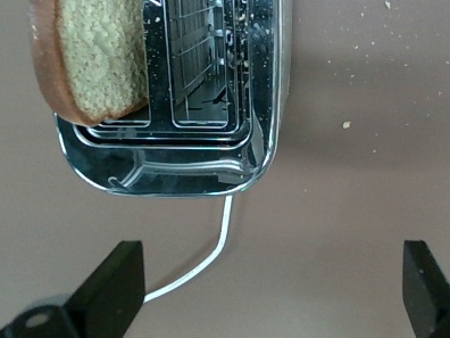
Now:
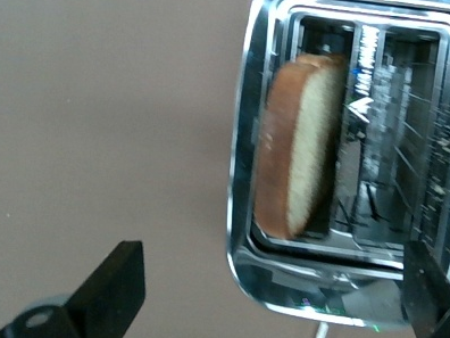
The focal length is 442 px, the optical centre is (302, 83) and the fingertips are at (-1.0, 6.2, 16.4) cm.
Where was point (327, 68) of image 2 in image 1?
out of view
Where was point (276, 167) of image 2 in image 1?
[45, 55]
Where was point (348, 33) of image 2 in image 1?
out of view
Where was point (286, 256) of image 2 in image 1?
[116, 144]
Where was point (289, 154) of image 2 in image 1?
[57, 41]
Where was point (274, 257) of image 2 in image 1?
[104, 146]
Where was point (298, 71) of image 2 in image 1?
out of view
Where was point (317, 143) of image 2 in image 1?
[117, 33]
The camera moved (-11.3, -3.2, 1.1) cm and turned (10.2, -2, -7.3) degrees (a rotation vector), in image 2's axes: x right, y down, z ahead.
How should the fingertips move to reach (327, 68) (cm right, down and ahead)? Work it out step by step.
Match in image 1: out of view, so can't triangulate
Depth by eye ≈ 26.9 cm
Right of the camera = (x − centre x) × depth / focal length = (327 − 302) × 26.9 / 442 = 1.5 cm
Down from the camera = (y − centre y) × depth / focal length = (68 − 83) × 26.9 / 442 = -0.9 cm
From the fingertips = (right, down, depth) − fingertips = (1.5, -0.9, 26.9) − (-1.0, 6.2, 16.4) = (2.5, -7.1, 10.5) cm
Would the fingertips close on that exact spot? no
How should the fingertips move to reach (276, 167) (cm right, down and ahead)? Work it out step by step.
Match in image 1: (45, 55)
Lens distortion: small
Corrected for the turn = (45, 55) rotated by (-10.2, 2, 7.3) degrees = (66, 103)
Shift in x = 66 − 276 = -210 px
Pixels from centre = 66 − 302 = -236 px
Depth = (focal length × move right − pixels from centre × move ahead) / shift = (442 × (-11.3) − (-236) × 1.1) / (-210) = (-4994.6 − (-259.6)) / (-210) = -4735 / (-210) = 22.5 cm
Right of the camera = (x − centre x) × depth / focal length = (276 − 302) × 22.5 / 442 = -1.3 cm
Down from the camera = (y − centre y) × depth / focal length = (167 − 83) × 22.5 / 442 = 4.3 cm
From the fingertips = (right, down, depth) − fingertips = (-1.3, 4.3, 22.5) − (-1.0, 6.2, 16.4) = (-0.3, -1.9, 6.1) cm
Would the fingertips close on that exact spot? no
